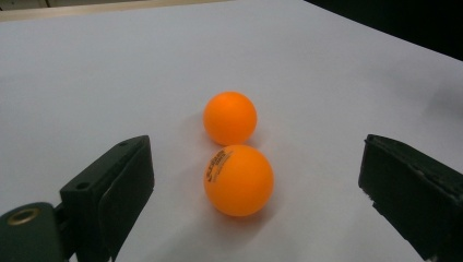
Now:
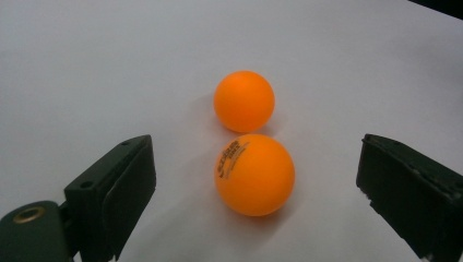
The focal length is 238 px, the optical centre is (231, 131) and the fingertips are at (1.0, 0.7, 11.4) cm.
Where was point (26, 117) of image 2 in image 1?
[28, 133]
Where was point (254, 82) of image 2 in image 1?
[239, 101]
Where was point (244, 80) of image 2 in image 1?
[230, 99]
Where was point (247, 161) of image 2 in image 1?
[231, 167]
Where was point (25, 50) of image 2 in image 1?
[27, 75]
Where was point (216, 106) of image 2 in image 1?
[205, 122]
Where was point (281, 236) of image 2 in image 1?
[263, 235]
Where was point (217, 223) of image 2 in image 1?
[205, 224]
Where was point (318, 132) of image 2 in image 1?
[297, 145]
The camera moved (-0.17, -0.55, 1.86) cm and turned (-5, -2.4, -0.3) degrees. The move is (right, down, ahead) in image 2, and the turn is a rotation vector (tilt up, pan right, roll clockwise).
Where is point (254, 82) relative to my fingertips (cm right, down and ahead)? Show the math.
Same point in image 1: (239, 101)
Lens distortion: small
Corrected for the turn = (239, 101) rotated by (5, 2.4, 0.3) degrees = (249, 80)
Shift in x = 249 - 254 = -5 px, too small to triangulate
Depth by eye ~ 14.3 cm
Right of the camera = (x - centre x) * depth / focal length = (254 - 231) * 14.3 / 238 = 1.4 cm
Down from the camera = (y - centre y) * depth / focal length = (82 - 131) * 14.3 / 238 = -2.9 cm
From the fingertips = (right, down, depth) - fingertips = (1.4, -2.9, 14.3) - (1.0, 0.7, 11.4) = (0.4, -3.6, 2.9) cm
Would closing now pinch that exact spot? no
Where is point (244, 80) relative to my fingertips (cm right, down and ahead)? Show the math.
Same point in image 1: (230, 99)
Lens distortion: small
Corrected for the turn = (230, 99) rotated by (5, 2.4, 0.3) degrees = (240, 78)
Shift in x = 240 - 244 = -4 px, too small to triangulate
Depth by eye ~ 14.3 cm
Right of the camera = (x - centre x) * depth / focal length = (244 - 231) * 14.3 / 238 = 0.8 cm
Down from the camera = (y - centre y) * depth / focal length = (80 - 131) * 14.3 / 238 = -3.1 cm
From the fingertips = (right, down, depth) - fingertips = (0.8, -3.1, 14.3) - (1.0, 0.7, 11.4) = (-0.2, -3.8, 2.9) cm
Would closing now pinch that exact spot? no
